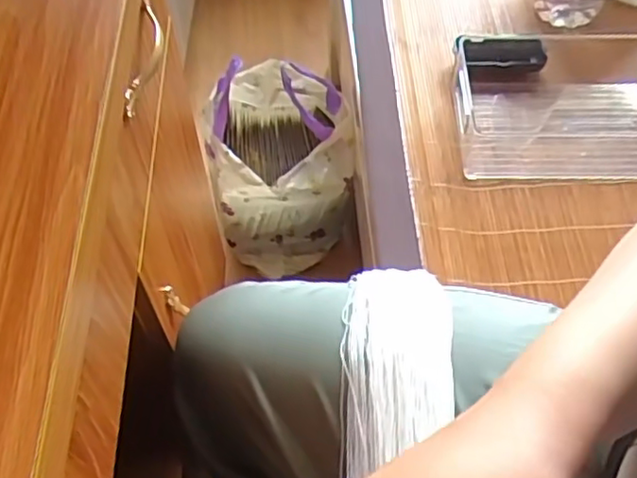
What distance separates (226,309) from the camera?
0.501m

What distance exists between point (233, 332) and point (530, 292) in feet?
1.043

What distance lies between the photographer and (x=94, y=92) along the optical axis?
296 mm

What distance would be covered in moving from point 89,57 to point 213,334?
237 millimetres

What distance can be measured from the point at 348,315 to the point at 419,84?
0.438 m

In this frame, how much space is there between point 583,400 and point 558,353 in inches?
1.25

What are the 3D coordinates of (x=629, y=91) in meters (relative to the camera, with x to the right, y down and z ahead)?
(0.381, -0.181, 0.794)

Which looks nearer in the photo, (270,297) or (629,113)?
(270,297)

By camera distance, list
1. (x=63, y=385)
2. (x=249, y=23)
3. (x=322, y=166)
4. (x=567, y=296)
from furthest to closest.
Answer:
(x=249, y=23) > (x=322, y=166) > (x=567, y=296) > (x=63, y=385)

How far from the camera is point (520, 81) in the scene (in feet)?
2.594

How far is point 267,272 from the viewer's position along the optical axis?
1.136 meters

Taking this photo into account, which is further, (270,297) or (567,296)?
(567,296)

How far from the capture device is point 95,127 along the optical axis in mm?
283

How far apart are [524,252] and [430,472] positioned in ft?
1.469

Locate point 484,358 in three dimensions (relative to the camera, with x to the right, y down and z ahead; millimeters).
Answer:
(107, 77, 419)

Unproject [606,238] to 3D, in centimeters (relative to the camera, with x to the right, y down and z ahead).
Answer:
(29.4, 0.0, 66.4)

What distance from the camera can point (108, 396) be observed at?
1.205 feet

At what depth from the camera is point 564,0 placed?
84.3 cm

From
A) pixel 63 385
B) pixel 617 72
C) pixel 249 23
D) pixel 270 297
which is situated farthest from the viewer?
pixel 249 23

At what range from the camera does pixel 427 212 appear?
0.663 metres

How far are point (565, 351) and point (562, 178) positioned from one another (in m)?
0.468

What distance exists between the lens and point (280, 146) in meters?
1.081
